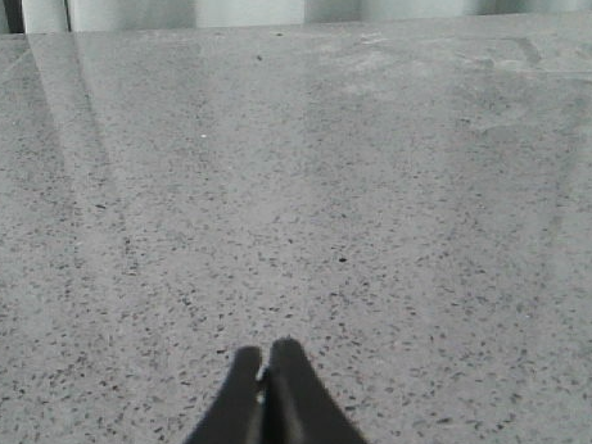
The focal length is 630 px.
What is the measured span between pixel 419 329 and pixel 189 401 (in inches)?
3.36

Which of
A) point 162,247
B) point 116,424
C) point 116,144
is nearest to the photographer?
point 116,424

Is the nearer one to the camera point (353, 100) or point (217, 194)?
point (217, 194)

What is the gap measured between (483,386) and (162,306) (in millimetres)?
118

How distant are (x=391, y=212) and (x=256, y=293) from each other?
88 mm

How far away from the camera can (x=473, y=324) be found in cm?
23.2

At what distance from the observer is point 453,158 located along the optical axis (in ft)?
1.16

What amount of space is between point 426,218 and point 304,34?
34.5 centimetres

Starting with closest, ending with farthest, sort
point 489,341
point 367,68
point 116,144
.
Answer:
point 489,341 < point 116,144 < point 367,68

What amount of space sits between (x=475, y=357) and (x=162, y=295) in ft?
0.39

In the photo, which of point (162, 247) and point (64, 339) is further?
point (162, 247)

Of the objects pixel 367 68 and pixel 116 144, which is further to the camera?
pixel 367 68

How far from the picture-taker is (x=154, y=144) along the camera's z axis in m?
0.38

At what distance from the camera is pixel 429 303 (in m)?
0.24

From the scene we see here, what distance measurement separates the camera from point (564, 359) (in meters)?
0.22

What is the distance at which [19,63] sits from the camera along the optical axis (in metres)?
0.52

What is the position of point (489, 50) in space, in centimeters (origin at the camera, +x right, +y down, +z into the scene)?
(15.9, -14.1, 53.0)

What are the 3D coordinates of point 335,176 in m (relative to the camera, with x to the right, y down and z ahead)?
(0.021, -0.024, 0.336)

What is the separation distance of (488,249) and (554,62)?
28.6 cm

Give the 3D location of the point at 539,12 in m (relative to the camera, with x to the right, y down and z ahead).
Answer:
(0.242, -0.209, 0.646)

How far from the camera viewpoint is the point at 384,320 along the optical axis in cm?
23.4

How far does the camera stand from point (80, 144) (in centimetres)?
37.6

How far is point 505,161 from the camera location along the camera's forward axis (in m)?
0.35
